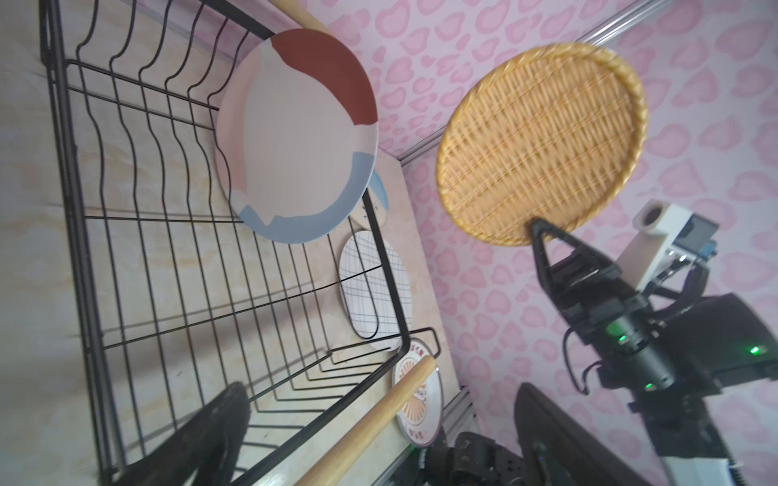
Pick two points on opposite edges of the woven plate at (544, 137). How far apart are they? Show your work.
Physical size ≈ 16.4 cm
Edge pixels: (483, 78), (601, 209)
Size in the image = √((601 − 483)² + (209 − 78)²) = 176 px
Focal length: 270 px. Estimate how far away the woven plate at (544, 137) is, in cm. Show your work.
Distance from the camera = focal length × physical size ÷ size in the image = 270 × 16.4 ÷ 176 = 25.2 cm
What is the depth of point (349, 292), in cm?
53.9
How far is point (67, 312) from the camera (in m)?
0.247
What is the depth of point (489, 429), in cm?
78.5
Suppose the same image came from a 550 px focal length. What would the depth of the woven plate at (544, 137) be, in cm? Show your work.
Distance from the camera = focal length × physical size ÷ size in the image = 550 × 16.4 ÷ 176 = 51.2 cm
